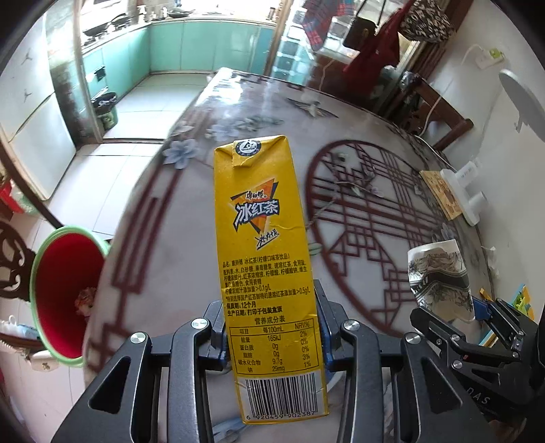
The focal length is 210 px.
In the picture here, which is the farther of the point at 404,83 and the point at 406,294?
the point at 404,83

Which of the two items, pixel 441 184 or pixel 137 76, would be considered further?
pixel 137 76

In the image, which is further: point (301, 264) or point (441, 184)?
point (441, 184)

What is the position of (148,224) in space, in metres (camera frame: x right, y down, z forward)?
(-0.152, -0.007, 0.224)

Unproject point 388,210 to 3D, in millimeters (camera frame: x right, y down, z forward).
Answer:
(208, -35, 337)

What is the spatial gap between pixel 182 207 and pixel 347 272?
227mm

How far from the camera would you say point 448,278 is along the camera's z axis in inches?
5.04

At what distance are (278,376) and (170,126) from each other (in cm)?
175.1

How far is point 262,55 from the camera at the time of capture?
66.67 inches

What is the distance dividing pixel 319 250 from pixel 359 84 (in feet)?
3.32

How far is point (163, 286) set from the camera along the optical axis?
198 mm

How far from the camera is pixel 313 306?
74 mm

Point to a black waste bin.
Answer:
(105, 109)

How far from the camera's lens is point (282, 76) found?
0.90 meters

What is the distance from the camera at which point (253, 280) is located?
7.7 centimetres

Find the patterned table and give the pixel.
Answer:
(358,211)

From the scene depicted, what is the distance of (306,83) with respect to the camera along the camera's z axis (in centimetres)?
94.4

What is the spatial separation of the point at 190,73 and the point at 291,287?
9.308 ft

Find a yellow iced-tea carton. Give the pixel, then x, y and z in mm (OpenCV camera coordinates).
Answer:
(266,258), at (-3, 11, 79)

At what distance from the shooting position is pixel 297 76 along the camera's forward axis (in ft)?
2.95
